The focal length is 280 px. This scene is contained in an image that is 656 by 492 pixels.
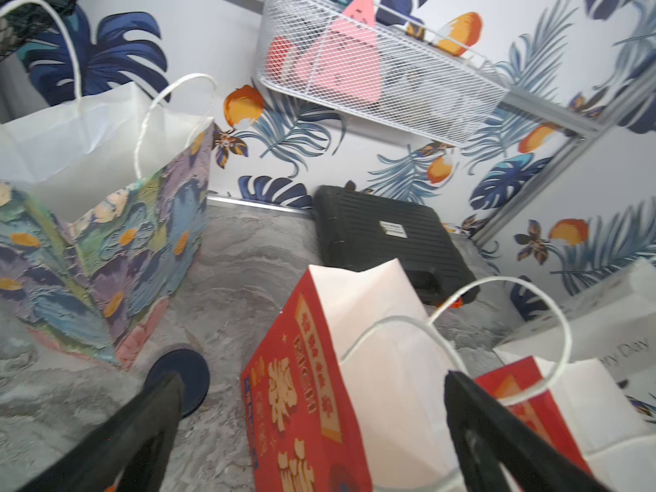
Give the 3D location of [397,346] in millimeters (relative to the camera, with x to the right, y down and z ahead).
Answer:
(67, 92, 280)

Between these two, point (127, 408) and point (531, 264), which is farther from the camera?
point (531, 264)

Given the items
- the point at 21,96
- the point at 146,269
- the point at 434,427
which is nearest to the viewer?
the point at 434,427

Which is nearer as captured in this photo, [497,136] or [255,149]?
[255,149]

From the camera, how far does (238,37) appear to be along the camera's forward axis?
42.4 centimetres

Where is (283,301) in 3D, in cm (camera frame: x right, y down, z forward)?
(-8.7, 9.6, 51.9)

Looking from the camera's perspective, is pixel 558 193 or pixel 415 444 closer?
pixel 415 444

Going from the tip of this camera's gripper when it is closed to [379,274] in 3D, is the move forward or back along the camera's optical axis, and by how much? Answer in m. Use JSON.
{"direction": "forward", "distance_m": 0.195}

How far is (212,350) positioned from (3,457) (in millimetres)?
221

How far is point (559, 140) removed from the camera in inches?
29.26

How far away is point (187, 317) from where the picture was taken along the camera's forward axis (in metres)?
0.430

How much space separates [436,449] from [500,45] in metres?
0.639

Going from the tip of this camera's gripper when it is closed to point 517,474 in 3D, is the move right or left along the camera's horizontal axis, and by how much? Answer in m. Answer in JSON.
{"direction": "right", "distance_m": 0.049}

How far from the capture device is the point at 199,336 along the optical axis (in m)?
0.422

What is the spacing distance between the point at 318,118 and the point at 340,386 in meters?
0.499

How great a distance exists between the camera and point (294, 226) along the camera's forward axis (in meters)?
0.656

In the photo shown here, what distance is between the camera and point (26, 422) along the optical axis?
0.299 meters

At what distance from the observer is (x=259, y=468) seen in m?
0.326

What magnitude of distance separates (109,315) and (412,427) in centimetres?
30.7

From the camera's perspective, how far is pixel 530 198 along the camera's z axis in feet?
2.775

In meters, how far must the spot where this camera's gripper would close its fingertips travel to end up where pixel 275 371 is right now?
0.222

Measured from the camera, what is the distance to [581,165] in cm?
74.7

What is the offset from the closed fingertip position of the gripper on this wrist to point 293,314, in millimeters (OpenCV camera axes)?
(-29, 15, 166)

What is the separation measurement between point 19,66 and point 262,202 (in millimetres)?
456

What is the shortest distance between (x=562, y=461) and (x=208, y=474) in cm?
40.0

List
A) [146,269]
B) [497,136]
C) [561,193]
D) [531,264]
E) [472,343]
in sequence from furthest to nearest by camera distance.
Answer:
1. [531,264]
2. [561,193]
3. [497,136]
4. [472,343]
5. [146,269]

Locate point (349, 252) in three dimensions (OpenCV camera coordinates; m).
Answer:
(0.040, 0.011, 0.561)
